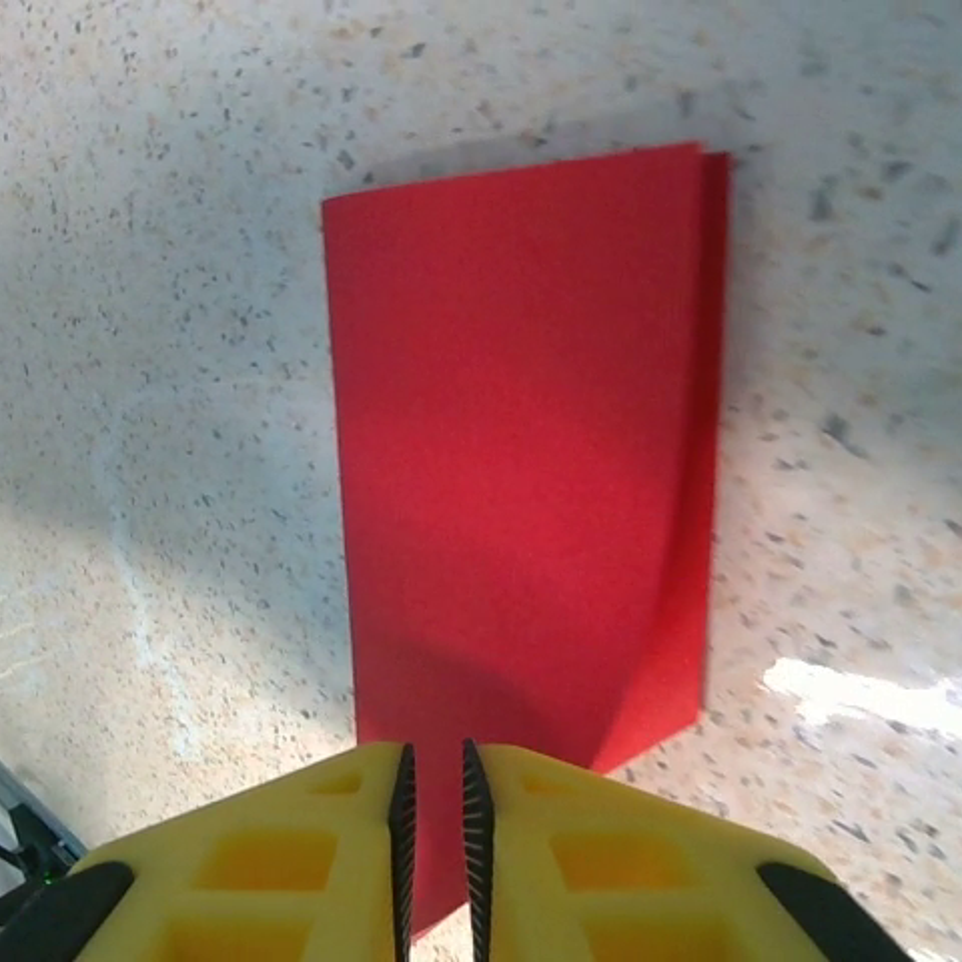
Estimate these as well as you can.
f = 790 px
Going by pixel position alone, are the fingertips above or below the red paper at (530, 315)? below
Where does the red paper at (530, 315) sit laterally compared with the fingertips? right by 0.7 in
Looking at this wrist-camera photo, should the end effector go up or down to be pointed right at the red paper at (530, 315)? up
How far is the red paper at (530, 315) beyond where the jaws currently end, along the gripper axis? roughly 2.9 in
